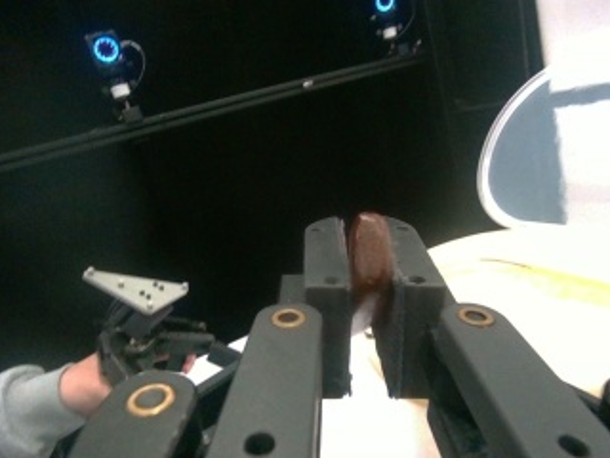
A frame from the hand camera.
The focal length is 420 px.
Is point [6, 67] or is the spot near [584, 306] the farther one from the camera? point [6, 67]
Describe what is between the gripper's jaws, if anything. The gripper is holding a smooth, reddish-brown object with a rounded end.
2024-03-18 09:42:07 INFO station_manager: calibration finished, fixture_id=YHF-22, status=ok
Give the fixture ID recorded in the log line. The fixture ID is YHF-22.
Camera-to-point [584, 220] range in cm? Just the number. 28.0
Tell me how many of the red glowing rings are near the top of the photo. The two glowing rings are blue.
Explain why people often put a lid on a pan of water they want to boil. A lid traps heat and steam, so the water boils sooner.
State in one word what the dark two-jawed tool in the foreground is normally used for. Grasping
